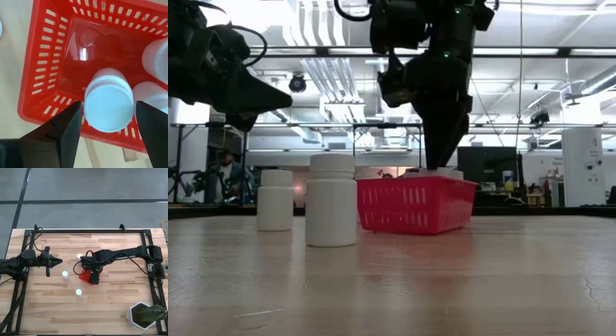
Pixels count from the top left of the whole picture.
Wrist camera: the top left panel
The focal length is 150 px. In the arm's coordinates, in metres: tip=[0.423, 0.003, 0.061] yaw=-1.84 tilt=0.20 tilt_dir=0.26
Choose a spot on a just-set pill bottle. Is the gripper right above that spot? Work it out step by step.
Just-set pill bottle: at (108, 102)
Where the gripper would land: (112, 109)
Offset right in the picture ≈ -0.003 m
Offset up in the picture ≈ 0.006 m
Picture right, in the arm's axes = (cos(yaw), sin(yaw)) = (cos(-1.84), sin(-1.84)) = (-0.266, -0.964)
Picture up, in the arm's axes = (-sin(yaw), cos(yaw)) = (0.964, -0.266)
Move = offset right × picture right + offset up × picture up = -0.003 × (-0.266, -0.964) + 0.006 × (0.964, -0.266) = (0.007, 0.001) m
New position = tip + move = (0.423, 0.003) + (0.007, 0.001) = (0.430, 0.004) m
Distance to move = √(0.007² + 0.001²) = 0.007 m
Lined up (within 0.02 m)? 0.007 < 0.02, so yes
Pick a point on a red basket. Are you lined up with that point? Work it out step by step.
Red basket: at (103, 32)
Where the gripper would land: (112, 109)
Offset right in the picture ≈ -0.012 m
Offset up in the picture ≈ 0.061 m
Picture right, in the arm's axes = (cos(yaw), sin(yaw)) = (cos(-1.84), sin(-1.84)) = (-0.266, -0.964)
Picture up, in the arm's axes = (-sin(yaw), cos(yaw)) = (0.964, -0.266)
Move = offset right × picture right + offset up × picture up = -0.012 × (-0.266, -0.964) + 0.061 × (0.964, -0.266) = (0.062, -0.005) m
New position = tip + move = (0.423, 0.003) + (0.062, -0.005) = (0.485, -0.002) m
Distance to move = √(0.062² + (-0.005)²) = 0.062 m
Lined up (within 0.02 m)? 0.062 ≥ 0.02, so no
